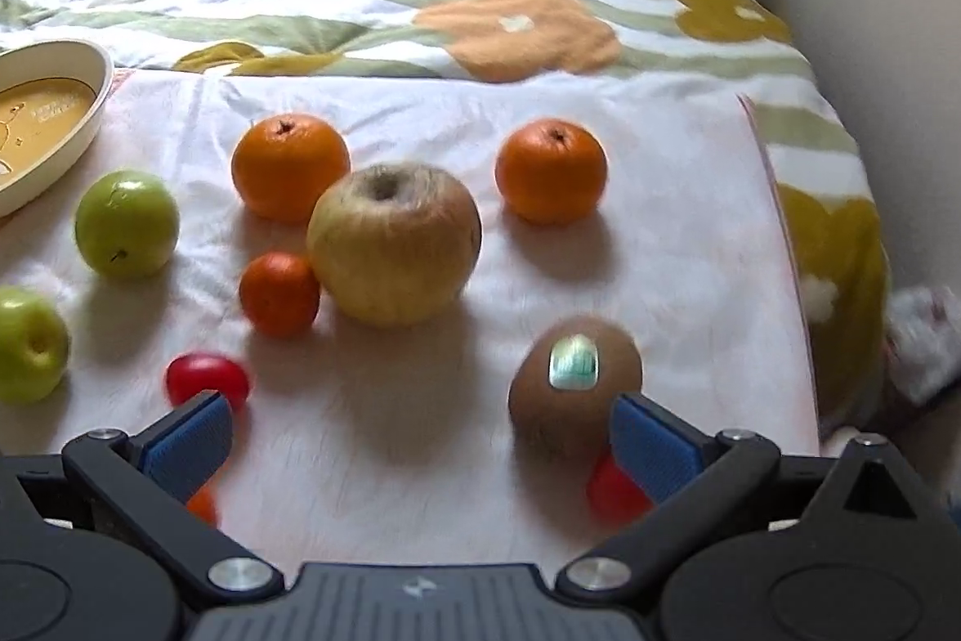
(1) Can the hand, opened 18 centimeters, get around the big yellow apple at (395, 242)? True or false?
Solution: true
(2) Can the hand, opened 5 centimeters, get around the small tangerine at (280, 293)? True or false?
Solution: true
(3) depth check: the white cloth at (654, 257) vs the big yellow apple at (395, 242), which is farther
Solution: Looking at the white cloth at (654, 257) and the big yellow apple at (395, 242), the one further back is the white cloth.
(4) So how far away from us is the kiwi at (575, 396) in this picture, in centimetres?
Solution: Along the camera's viewing axis, the kiwi at (575, 396) is 20.9 centimeters out.
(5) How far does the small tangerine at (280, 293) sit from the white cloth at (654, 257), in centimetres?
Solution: The direct distance between the white cloth at (654, 257) and the small tangerine at (280, 293) works out to 18.2 centimeters.
